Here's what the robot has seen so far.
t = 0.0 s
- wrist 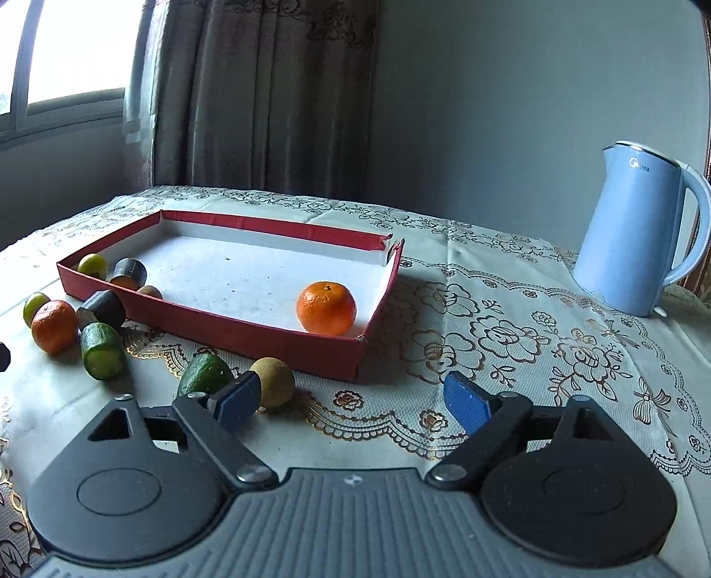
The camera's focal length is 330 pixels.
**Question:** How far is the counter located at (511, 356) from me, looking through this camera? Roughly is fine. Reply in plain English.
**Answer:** About 25 cm from the camera.

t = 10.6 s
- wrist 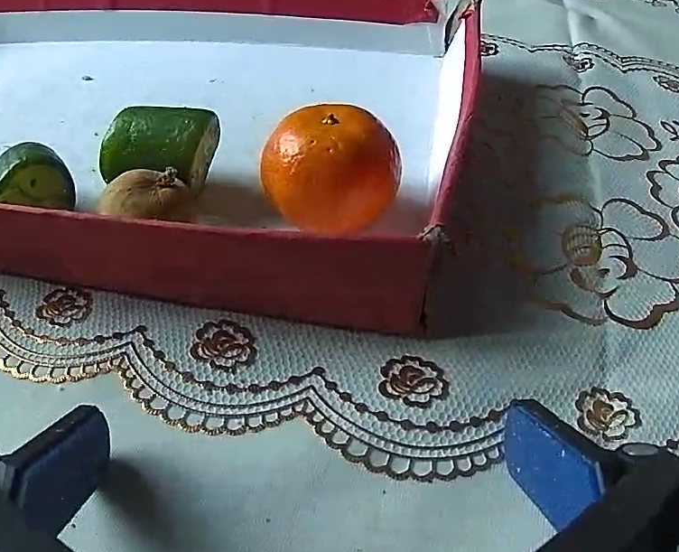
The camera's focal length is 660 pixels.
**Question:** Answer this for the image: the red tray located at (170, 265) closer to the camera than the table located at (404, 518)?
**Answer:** no

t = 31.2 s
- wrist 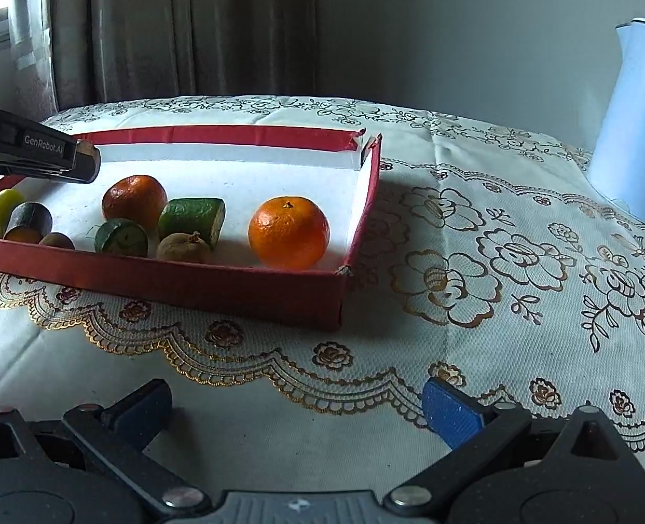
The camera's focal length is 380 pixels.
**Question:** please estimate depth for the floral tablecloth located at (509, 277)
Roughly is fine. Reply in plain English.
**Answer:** Estimated at 23 cm.

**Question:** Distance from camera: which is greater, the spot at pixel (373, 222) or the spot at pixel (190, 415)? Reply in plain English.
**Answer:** The spot at pixel (373, 222) is deeper.

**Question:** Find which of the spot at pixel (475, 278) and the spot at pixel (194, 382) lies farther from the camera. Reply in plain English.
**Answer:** That's the spot at pixel (475, 278).

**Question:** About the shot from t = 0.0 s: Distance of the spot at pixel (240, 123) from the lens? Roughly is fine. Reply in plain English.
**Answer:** About 83 cm from the camera.

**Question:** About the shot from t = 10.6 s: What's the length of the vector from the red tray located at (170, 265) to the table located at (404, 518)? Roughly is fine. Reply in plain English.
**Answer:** Straight line: 9 cm.

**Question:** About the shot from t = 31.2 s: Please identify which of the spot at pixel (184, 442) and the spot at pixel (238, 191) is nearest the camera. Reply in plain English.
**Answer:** The nearer one is the spot at pixel (184, 442).

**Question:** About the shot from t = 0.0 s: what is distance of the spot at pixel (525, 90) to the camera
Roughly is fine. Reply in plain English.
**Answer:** Roughly 82 cm from the viewpoint.

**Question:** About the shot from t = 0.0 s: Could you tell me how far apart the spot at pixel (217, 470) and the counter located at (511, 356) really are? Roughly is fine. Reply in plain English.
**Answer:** approx 25 cm

